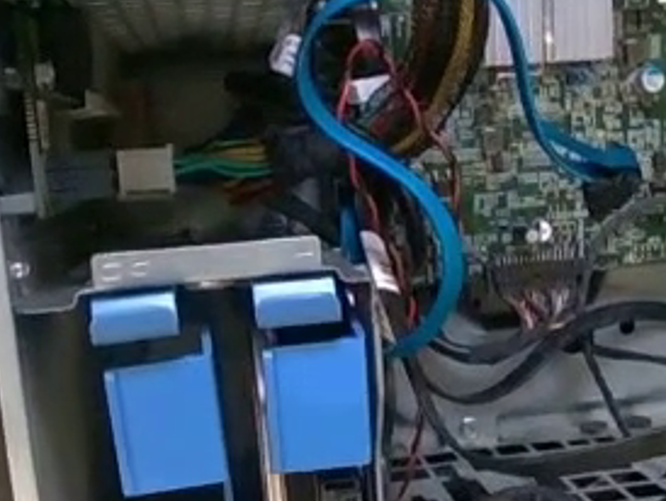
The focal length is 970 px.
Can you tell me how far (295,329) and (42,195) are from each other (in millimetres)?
58

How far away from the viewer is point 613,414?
13.61 inches

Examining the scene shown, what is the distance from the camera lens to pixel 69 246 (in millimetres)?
205

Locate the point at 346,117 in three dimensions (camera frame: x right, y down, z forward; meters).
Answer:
(0.004, -0.037, 0.278)

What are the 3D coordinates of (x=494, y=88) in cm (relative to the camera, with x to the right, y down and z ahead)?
(5.4, -5.4, 33.1)

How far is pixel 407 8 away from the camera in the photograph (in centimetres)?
29.0

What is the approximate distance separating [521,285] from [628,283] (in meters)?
0.05

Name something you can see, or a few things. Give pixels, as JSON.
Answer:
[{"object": "blue data cable", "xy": [436, 207]}]

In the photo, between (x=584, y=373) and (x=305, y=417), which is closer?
(x=305, y=417)

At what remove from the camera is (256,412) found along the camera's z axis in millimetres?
203

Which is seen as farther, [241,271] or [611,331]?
[611,331]

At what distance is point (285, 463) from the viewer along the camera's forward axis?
7.55 inches

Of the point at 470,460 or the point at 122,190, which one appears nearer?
the point at 122,190

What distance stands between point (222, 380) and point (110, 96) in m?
0.10

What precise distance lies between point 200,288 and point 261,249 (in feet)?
0.05

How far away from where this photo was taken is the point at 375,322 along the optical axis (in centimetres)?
19.6

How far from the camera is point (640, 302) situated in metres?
0.35

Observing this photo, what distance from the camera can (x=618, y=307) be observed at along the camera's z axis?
344 mm
